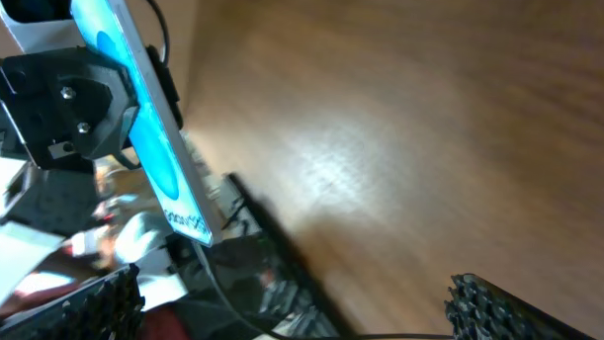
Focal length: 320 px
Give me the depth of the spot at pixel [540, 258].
From the lens, the spot at pixel [540, 258] is about 24.2 cm away.

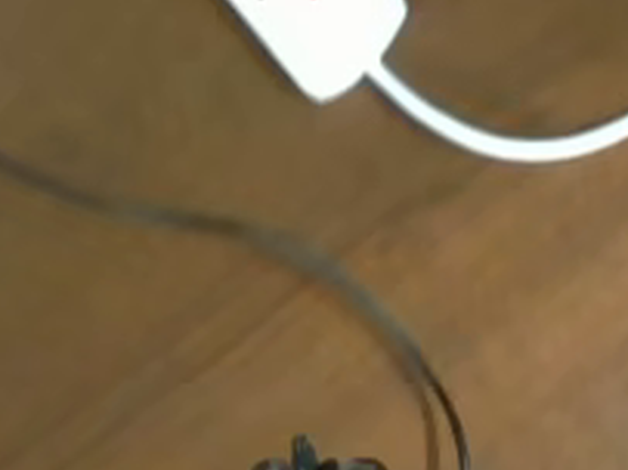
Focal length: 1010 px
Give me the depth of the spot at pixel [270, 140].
From the lens, the spot at pixel [270, 140] is about 51.2 cm away.

